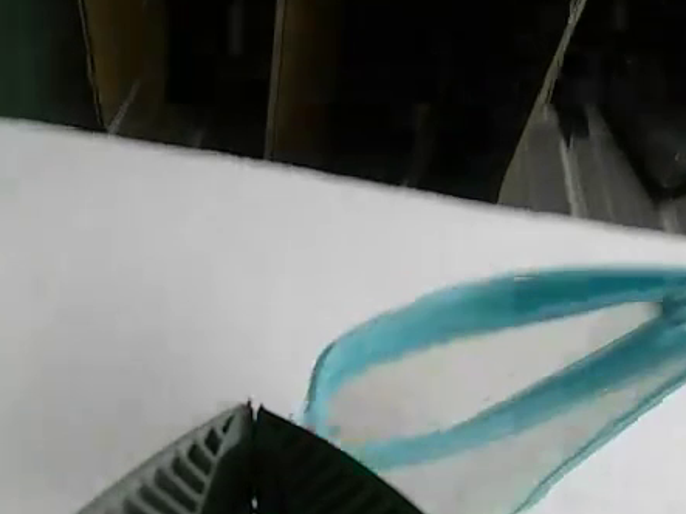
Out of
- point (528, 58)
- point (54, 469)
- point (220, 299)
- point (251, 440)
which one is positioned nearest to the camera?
point (251, 440)

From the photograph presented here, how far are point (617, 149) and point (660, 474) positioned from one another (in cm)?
174.9

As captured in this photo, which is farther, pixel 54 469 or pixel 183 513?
pixel 54 469

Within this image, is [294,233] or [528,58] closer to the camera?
[294,233]

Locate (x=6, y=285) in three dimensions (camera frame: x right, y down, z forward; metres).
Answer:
(-0.246, 0.021, 0.498)

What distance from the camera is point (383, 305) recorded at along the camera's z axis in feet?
1.760

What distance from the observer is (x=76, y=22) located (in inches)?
49.08

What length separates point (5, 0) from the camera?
1.080m

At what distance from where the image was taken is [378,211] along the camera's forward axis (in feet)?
1.999

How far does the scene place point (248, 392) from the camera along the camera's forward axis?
1.529 ft

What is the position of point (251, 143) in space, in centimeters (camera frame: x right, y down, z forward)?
(-21.4, -26.6, 163.2)

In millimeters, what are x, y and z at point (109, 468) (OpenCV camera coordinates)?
(-142, 128, 413)

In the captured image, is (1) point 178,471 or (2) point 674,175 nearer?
(1) point 178,471

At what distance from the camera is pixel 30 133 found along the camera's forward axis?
2.014 ft

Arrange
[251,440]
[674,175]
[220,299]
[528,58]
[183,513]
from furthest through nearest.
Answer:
[674,175] → [528,58] → [220,299] → [251,440] → [183,513]

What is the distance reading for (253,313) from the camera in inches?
20.21

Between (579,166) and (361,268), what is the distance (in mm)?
1567

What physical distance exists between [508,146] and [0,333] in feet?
3.318

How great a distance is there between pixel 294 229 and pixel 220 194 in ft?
0.243

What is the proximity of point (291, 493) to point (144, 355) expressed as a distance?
0.385 m

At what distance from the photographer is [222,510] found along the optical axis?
0.112 m

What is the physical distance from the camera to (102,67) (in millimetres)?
1353

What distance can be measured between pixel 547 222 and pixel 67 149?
16.86 inches
